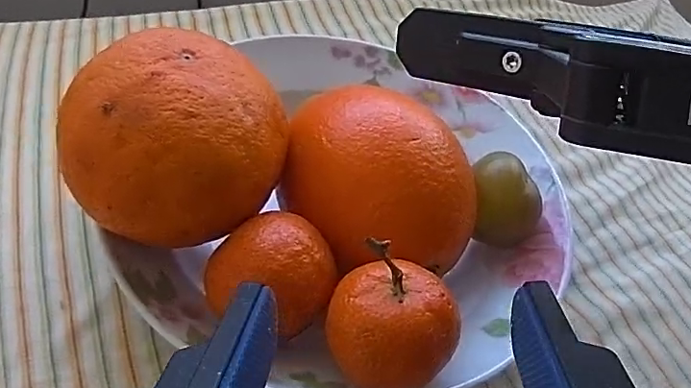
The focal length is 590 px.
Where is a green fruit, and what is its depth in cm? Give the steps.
Pixel: (509, 204)
Edge pixels: (508, 152), (508, 247)
Span in the image = 247 − 152 = 95 px
True span ≈ 3.5 cm
Depth = focal length × true span ÷ span in the image = 590 × 3.5 ÷ 95 = 21.7 cm
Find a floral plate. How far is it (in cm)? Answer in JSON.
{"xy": [162, 282], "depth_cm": 17.2}
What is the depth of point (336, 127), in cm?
18.6
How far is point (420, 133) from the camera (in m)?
0.186
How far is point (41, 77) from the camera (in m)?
0.260
